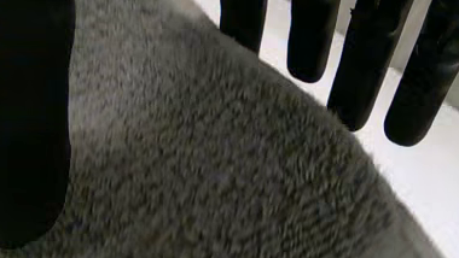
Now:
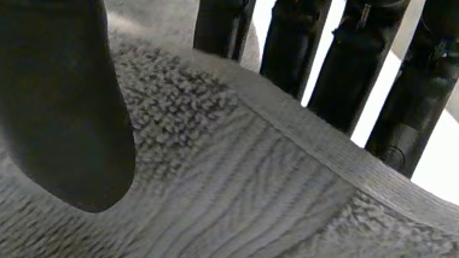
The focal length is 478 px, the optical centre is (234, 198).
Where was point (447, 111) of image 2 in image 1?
out of view
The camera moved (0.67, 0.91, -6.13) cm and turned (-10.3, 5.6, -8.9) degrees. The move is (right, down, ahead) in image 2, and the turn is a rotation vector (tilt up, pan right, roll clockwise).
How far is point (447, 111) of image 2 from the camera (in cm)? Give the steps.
Match in image 1: out of view, so can't triangulate
Depth by eye ≈ 60.1 cm
